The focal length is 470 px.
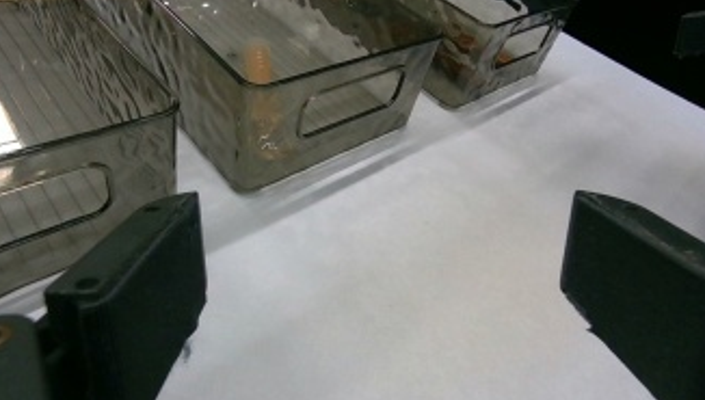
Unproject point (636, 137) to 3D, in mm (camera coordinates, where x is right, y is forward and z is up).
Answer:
(257, 422, 57)

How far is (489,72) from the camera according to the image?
1.242 feet

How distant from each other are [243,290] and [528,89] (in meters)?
0.337

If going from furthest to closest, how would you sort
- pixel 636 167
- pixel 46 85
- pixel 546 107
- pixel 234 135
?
pixel 546 107 → pixel 636 167 → pixel 46 85 → pixel 234 135

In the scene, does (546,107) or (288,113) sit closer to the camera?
(288,113)

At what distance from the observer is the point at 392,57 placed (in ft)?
0.894

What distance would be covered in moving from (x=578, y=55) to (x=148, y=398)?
56.7cm

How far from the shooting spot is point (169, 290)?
8.3 cm

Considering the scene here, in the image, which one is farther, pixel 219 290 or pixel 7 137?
pixel 7 137

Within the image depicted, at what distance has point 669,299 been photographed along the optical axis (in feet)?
0.223

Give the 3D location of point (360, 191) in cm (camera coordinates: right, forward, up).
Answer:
(0.5, 29.6, 0.6)

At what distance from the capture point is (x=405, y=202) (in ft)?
0.981

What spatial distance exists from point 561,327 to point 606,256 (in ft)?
0.677

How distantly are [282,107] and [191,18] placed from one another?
212 mm

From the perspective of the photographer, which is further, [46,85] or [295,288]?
[46,85]

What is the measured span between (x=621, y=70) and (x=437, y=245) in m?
0.388

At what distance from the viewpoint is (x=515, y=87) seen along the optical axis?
43.5cm

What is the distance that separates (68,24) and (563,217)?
1.104 ft

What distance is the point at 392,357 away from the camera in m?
0.224

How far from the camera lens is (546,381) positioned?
0.765 feet

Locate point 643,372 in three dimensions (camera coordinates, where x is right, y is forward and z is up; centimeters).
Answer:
(4.6, 7.5, -2.7)

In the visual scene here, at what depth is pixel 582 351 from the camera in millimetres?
250

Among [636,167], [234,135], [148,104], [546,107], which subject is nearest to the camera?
[148,104]
